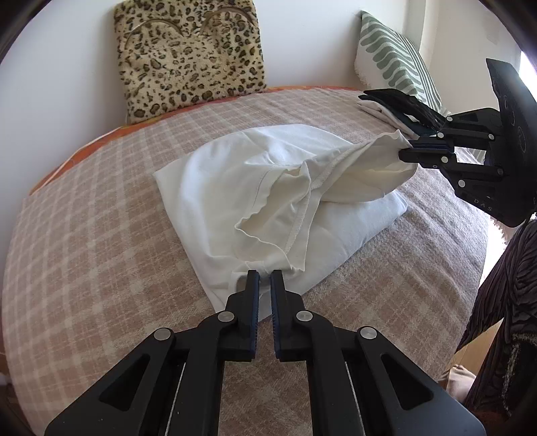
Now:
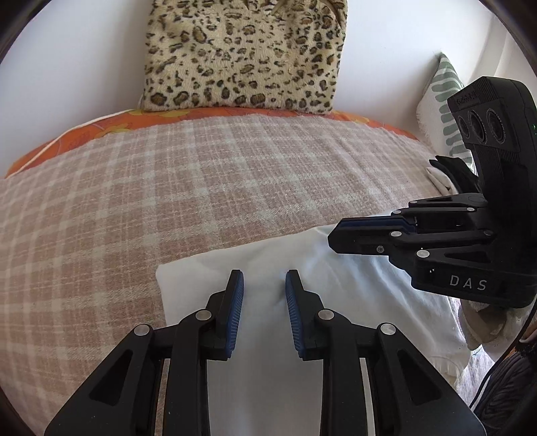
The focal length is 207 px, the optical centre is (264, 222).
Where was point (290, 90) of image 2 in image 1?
[228, 82]
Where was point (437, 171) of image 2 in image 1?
[367, 101]
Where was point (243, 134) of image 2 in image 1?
[198, 116]
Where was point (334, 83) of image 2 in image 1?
[261, 67]
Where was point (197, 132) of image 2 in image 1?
[170, 124]
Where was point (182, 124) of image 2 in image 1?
[159, 122]
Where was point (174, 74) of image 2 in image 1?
[146, 94]
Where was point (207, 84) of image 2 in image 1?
[170, 95]
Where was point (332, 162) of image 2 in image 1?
[263, 116]
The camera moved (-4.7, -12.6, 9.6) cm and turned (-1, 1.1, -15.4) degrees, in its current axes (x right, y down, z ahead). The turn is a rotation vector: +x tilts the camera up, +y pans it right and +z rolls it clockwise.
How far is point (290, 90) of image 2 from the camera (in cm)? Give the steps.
Same point in image 1: (228, 82)
Lens distortion: too large to triangulate
Depth by eye ≈ 31.4 cm
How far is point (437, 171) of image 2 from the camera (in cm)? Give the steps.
Same point in image 1: (367, 101)
Lens distortion: too large to triangulate
Depth by eye ≈ 31.6 cm
